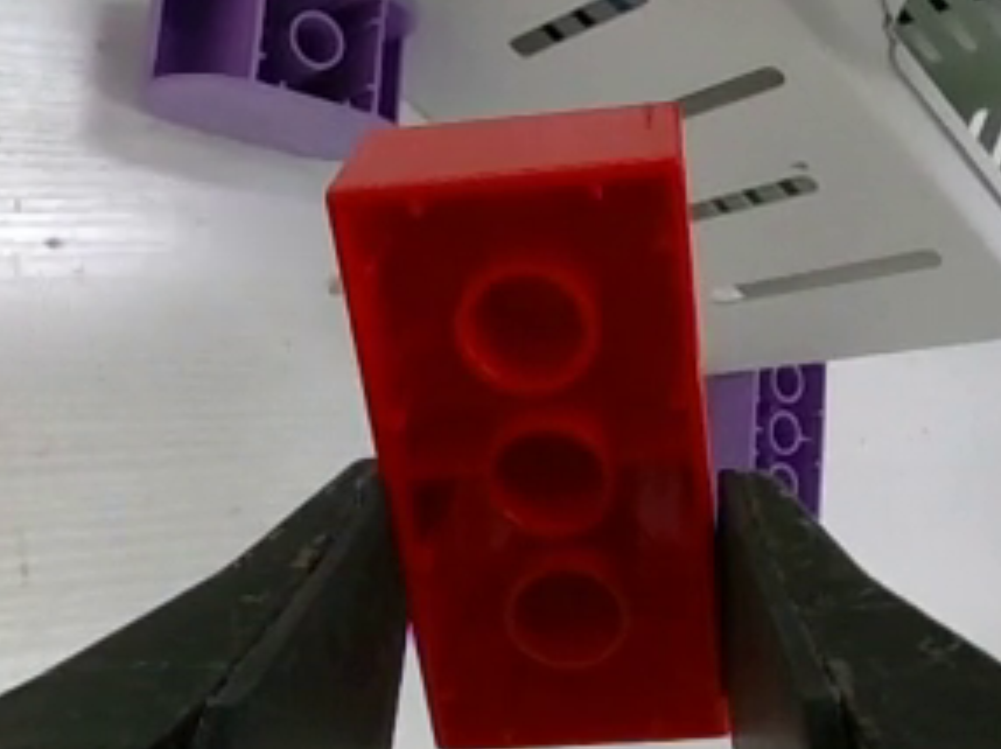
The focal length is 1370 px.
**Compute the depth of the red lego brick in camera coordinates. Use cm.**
13.2

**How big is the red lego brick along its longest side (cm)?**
6.8

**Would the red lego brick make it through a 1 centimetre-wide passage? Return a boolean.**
False

